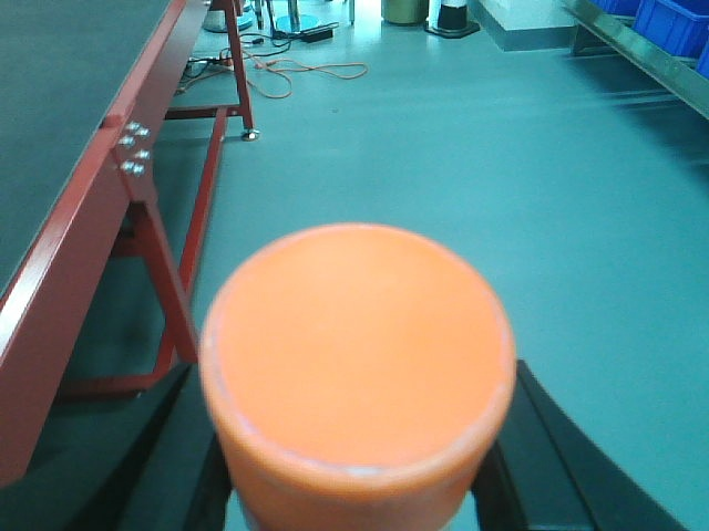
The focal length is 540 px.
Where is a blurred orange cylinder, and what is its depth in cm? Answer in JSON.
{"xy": [360, 344], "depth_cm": 8.7}
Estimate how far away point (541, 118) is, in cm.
227.6
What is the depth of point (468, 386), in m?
0.082
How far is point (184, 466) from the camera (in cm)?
8.9
